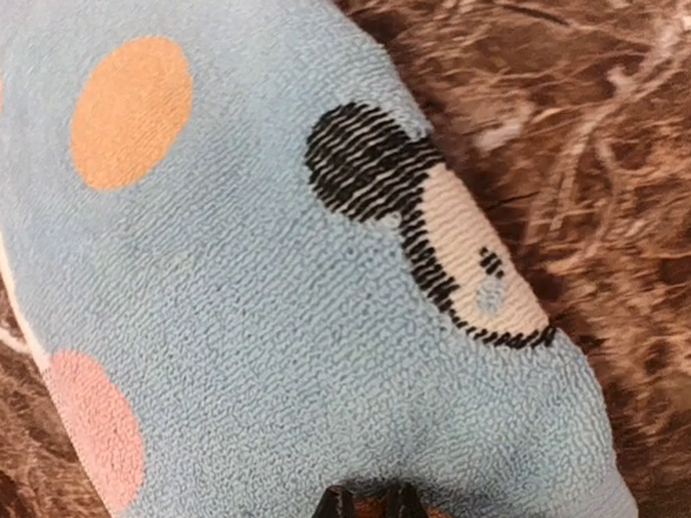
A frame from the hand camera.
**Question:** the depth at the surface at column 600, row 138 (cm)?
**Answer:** about 8.9 centimeters

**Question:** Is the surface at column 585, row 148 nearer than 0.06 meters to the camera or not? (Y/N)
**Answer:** N

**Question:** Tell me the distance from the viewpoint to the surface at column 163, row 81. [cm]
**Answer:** about 11.4 centimeters

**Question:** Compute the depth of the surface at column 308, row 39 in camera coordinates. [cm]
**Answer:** about 10.0 centimeters

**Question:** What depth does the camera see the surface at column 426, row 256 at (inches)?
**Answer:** about 3.5 inches

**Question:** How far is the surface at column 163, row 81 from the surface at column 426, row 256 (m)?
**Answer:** about 0.083 meters

